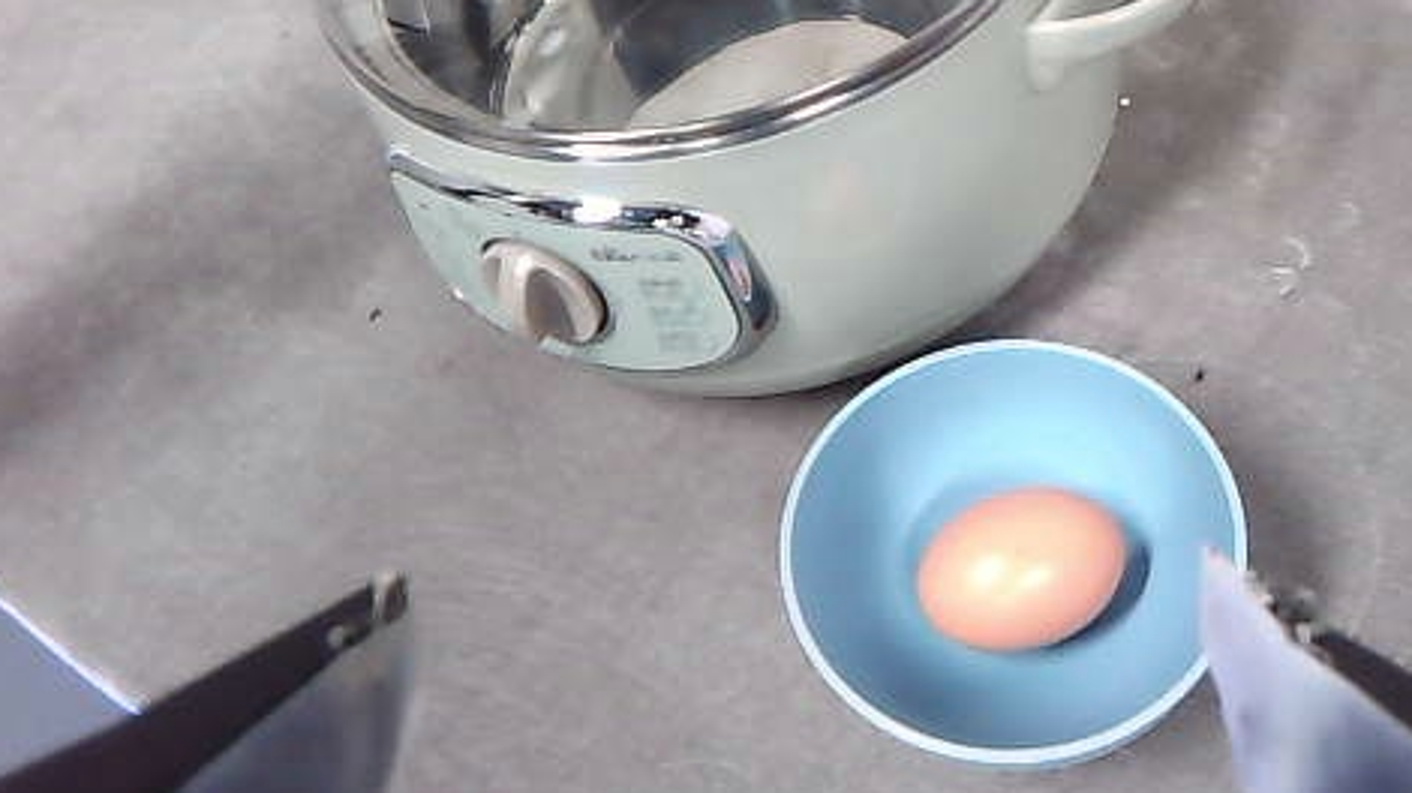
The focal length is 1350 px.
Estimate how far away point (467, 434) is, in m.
0.472
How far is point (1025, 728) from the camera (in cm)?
35.5
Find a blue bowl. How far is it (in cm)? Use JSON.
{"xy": [860, 659], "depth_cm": 36.3}
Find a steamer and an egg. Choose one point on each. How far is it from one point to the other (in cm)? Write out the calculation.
Steamer: at (860, 208), depth ≈ 36.5 cm
Egg: at (1016, 569), depth ≈ 36.5 cm
Gap in the image plane ≈ 10.6 cm
Depth gap = 36.5 - 36.5 = 0.0 cm
Straight-line distance = √(gap in the image plane² + depth gap²) = √(10.6² + 0.0²) = 10.6 cm
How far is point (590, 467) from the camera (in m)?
0.455
